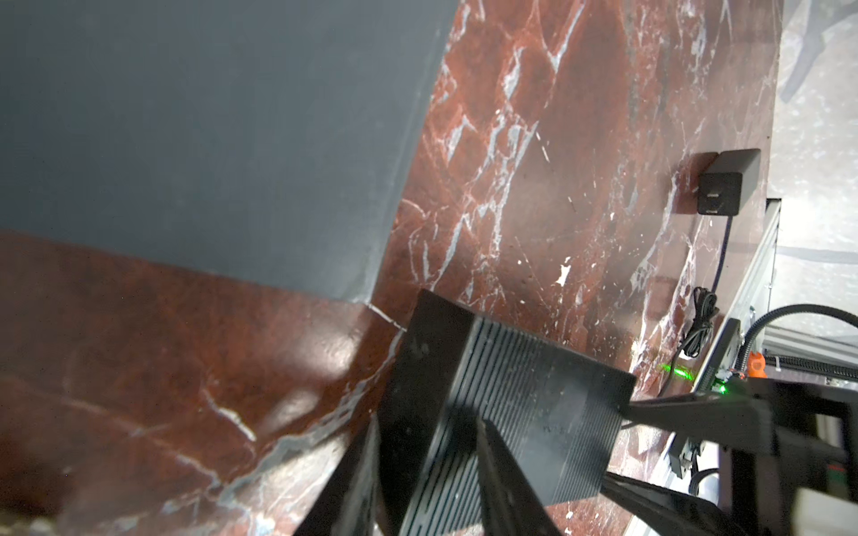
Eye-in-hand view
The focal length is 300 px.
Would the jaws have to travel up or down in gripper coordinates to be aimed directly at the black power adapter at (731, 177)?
Move up.
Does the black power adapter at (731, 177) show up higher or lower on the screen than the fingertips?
The black power adapter at (731, 177) is higher in the image.
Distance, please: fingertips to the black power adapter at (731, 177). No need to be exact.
My estimate: 297 mm.
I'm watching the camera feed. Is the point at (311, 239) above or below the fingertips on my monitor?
In the 2D image, the point at (311, 239) is above the fingertips.
